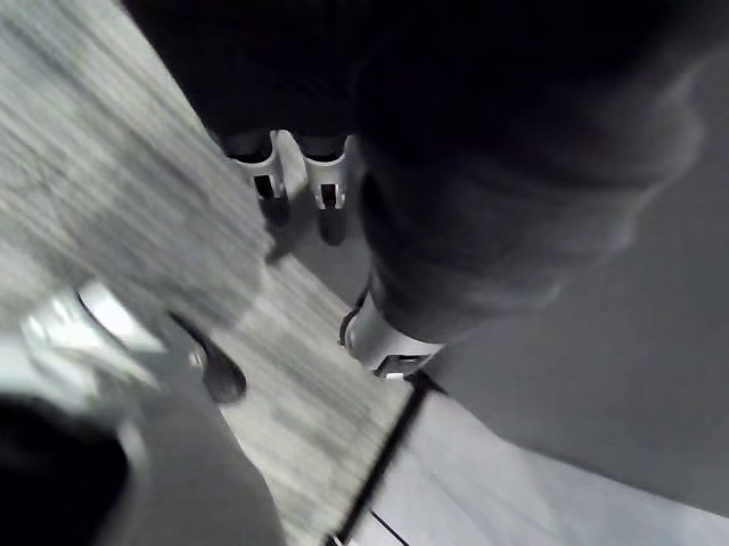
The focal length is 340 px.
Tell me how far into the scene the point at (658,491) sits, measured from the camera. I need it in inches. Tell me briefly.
From where the picture was taken, the point at (658,491) is about 16 inches away.

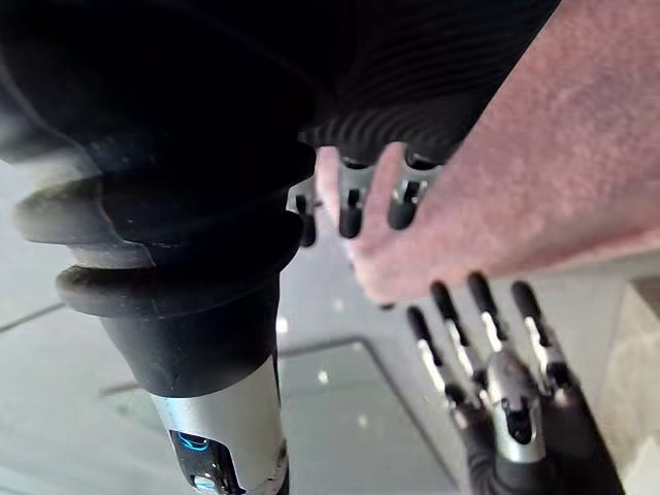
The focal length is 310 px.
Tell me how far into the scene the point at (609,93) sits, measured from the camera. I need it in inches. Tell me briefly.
From where the picture was taken, the point at (609,93) is about 7 inches away.

